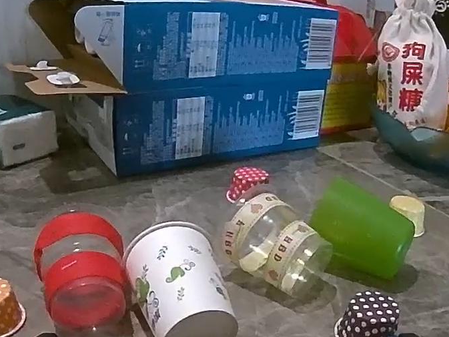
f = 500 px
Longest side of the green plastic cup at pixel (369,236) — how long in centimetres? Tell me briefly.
Around 9 cm, longest side.
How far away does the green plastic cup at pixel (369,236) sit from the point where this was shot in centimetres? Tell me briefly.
Close to 40 cm.
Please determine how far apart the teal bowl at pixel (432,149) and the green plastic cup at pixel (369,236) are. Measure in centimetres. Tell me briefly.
roughly 28 cm
